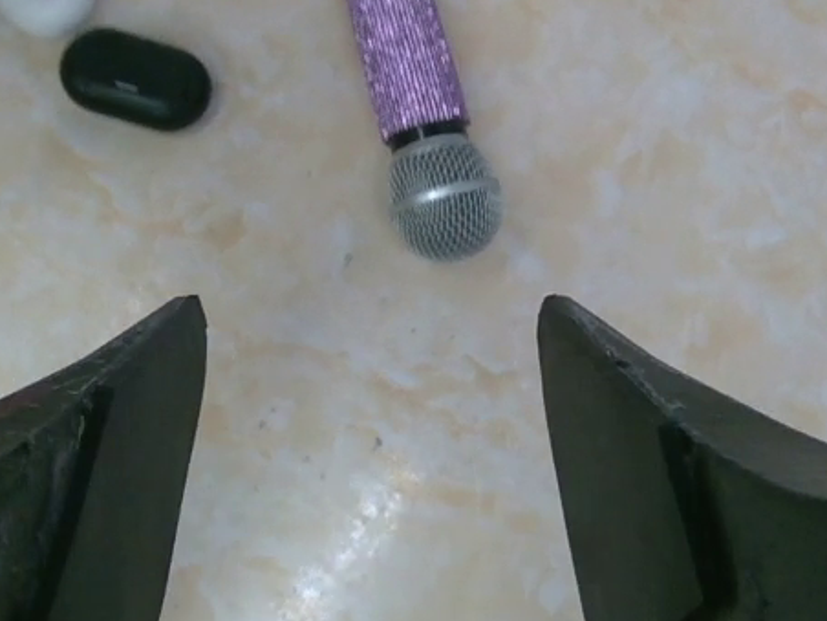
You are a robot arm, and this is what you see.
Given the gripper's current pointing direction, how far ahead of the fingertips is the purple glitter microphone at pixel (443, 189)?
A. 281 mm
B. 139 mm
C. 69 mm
B
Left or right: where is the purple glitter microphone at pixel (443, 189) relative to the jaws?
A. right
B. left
A
